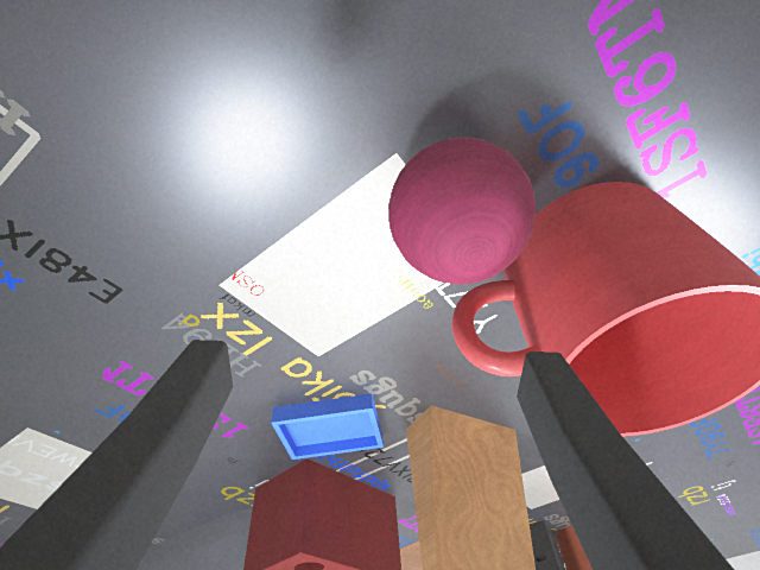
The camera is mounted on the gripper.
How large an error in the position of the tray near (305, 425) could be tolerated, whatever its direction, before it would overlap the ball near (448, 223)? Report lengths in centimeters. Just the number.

13.2

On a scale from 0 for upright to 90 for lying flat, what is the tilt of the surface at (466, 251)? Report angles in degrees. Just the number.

81

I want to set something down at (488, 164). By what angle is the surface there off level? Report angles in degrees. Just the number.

67

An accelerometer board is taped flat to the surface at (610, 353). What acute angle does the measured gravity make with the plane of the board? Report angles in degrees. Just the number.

2

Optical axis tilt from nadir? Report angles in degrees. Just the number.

41

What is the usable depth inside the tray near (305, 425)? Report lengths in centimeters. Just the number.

0.8

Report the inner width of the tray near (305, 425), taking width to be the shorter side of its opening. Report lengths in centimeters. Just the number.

4.3

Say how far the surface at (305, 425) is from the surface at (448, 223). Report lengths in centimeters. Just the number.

21.4

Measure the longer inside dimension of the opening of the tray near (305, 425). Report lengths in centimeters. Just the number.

6.0

